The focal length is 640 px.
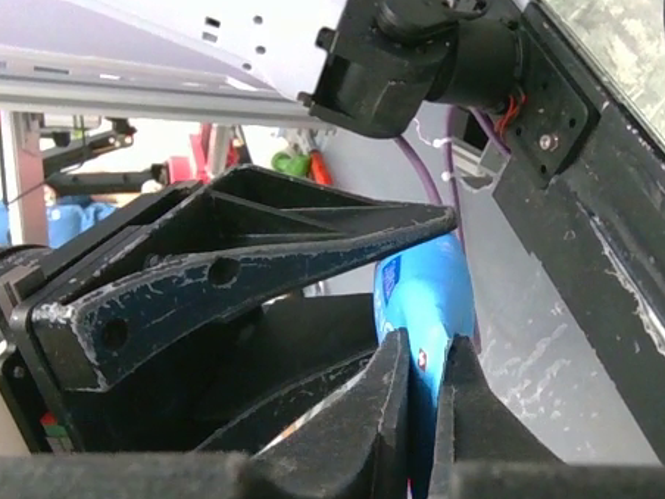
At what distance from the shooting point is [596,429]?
1.274 feet

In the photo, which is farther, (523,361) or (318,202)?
(523,361)

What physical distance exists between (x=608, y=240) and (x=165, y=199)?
0.893 feet

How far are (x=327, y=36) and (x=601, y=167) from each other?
186 mm

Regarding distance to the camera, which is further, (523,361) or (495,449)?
(523,361)

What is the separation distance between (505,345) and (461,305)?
1.161ft

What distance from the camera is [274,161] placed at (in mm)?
917

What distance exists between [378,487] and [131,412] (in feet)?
0.43

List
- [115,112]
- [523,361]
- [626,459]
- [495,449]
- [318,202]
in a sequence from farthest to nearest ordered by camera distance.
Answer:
1. [115,112]
2. [523,361]
3. [626,459]
4. [318,202]
5. [495,449]

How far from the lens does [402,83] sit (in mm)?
395

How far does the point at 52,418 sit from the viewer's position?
0.17m

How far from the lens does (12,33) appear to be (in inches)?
28.24

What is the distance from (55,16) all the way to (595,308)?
612mm

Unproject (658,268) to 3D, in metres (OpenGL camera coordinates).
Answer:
(0.187, -0.011, -0.341)

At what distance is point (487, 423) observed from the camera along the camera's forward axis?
0.09 metres

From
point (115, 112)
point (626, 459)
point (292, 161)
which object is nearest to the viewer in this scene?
point (626, 459)

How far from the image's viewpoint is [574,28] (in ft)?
1.32

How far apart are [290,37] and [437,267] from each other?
0.26m

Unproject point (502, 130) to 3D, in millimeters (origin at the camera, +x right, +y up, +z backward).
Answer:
(126, 89, -462)

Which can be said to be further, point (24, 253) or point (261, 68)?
point (261, 68)

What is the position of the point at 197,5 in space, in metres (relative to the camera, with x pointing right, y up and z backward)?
(-0.074, 0.139, -0.387)

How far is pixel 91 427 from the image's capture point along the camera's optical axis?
17.1cm

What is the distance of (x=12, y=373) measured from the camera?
0.548 feet
